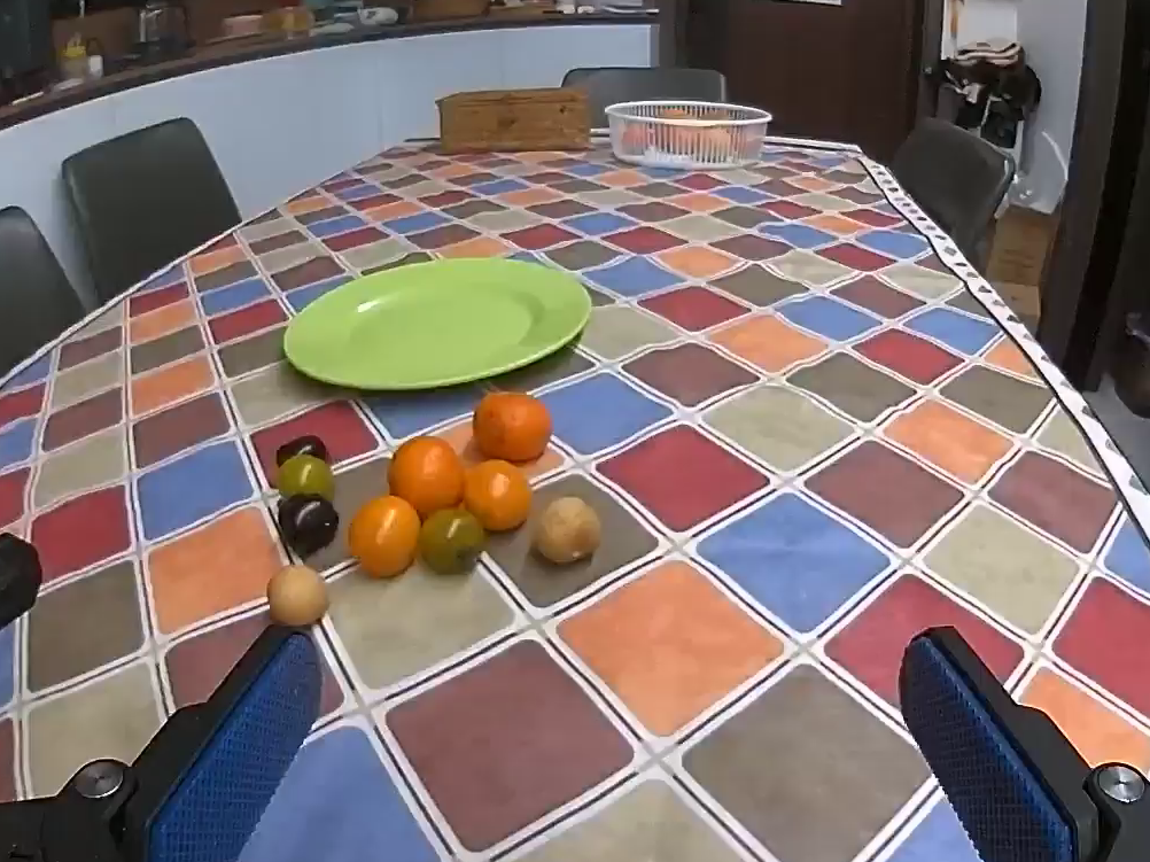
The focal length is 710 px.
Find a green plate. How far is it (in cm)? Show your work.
Pixel: (430, 325)
Endpoints: (283, 347), (589, 300)
Size in the image = sqrt((589 - 283)^2 + (347 - 300)^2) = 310 px
Actual size ≈ 21.9 cm
Distance = focal length * actual size / size in the image = 710 * 21.9 / 310 = 50.2 cm
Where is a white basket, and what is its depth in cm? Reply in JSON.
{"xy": [654, 133], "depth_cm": 97.3}
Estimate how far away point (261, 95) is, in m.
1.456
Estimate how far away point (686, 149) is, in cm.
98.4
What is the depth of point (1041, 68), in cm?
173.0
